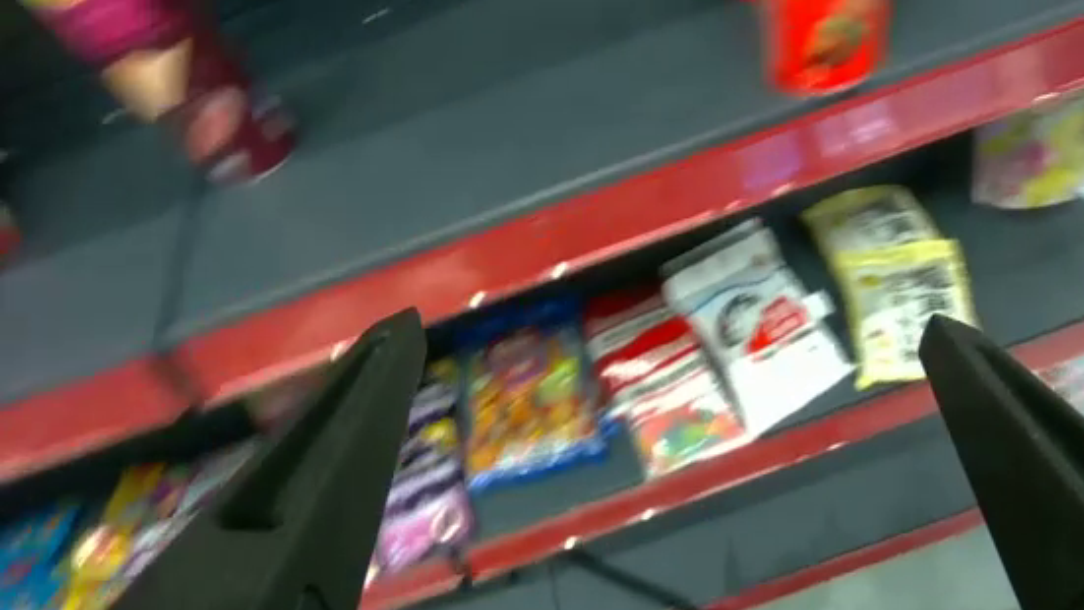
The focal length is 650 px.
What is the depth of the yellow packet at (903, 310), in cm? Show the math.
Real size ≈ 13.6 cm
Edge pixels: (851, 321), (971, 297)
Size in the image = √((971 - 851)² + (321 - 297)²) = 122 px
Depth = focal length · real size / size in the image = 650 · 13.6 / 122 = 72.5 cm
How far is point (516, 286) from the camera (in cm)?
40.3
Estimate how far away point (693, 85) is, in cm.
42.0
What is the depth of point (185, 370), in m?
0.406
